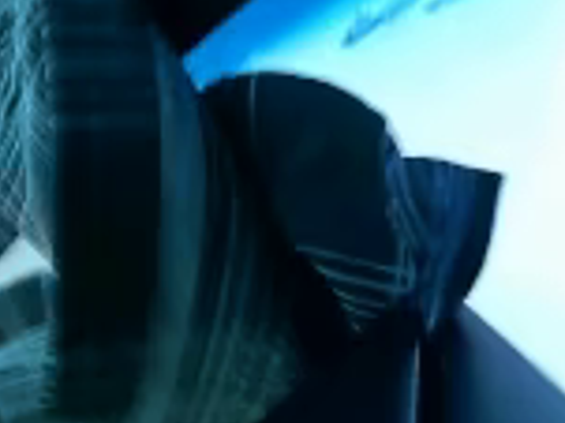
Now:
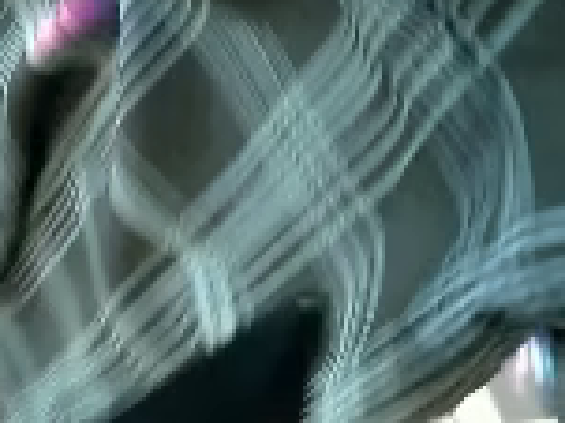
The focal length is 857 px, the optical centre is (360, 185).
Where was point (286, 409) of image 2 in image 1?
on the gripper
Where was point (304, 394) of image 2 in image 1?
on the gripper
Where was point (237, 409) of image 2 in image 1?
on the gripper
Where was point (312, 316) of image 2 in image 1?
on the gripper
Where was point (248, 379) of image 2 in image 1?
on the gripper
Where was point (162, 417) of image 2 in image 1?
on the gripper
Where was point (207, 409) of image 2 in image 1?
on the gripper
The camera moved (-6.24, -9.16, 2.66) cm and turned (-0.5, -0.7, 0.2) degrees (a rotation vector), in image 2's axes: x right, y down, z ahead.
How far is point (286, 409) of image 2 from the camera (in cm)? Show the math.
In image 1: it moves with the camera, so can't triangulate
Estimated depth: about 13.5 cm
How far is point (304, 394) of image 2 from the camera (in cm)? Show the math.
In image 1: it moves with the camera, so can't triangulate
Estimated depth: about 14.7 cm
